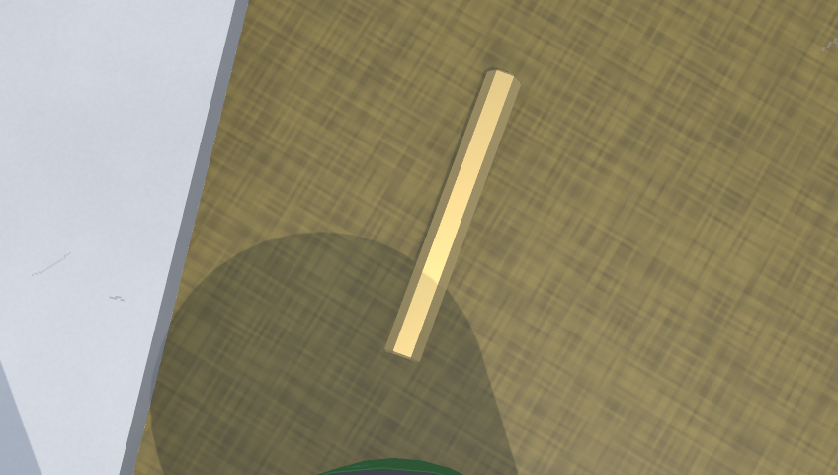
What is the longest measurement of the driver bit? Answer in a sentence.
I'd guess 6cm.
